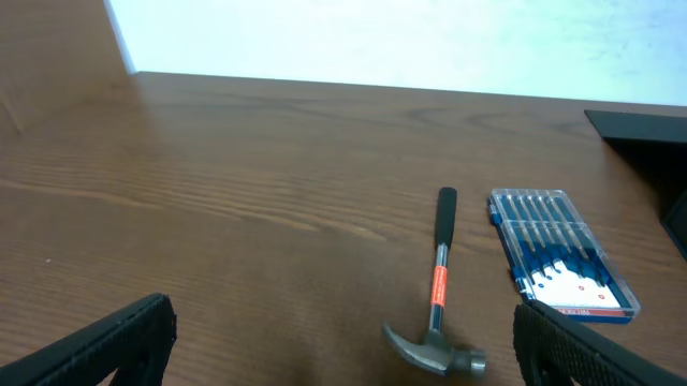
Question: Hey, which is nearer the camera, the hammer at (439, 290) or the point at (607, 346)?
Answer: point at (607, 346)

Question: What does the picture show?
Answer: A claw hammer and a clear plastic case of slim tools lie on a brown wooden surface, with black gripper fingers at the bottom edge and a black object at the right.

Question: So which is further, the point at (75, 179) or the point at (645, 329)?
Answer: point at (75, 179)

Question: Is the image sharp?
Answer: Yes, it is mostly sharp, though the area at the top is very bright.

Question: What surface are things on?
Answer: A brown wood-grain surface

